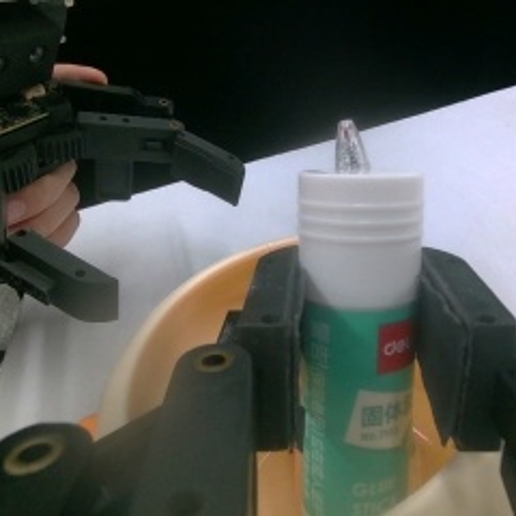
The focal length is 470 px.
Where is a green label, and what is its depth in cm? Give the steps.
Location: (357, 347)
Edges: (306, 409), (409, 409)
Size in pixels = 409 - 306 = 103 px
Physical size: about 2.0 cm
Depth = focal length * physical size / size in pixels = 470 * 2.0 / 103 = 9.1 cm
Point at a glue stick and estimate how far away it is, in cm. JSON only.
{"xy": [362, 209], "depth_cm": 8.5}
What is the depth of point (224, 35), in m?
0.661
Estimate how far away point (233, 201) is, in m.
0.236
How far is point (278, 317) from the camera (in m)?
0.074
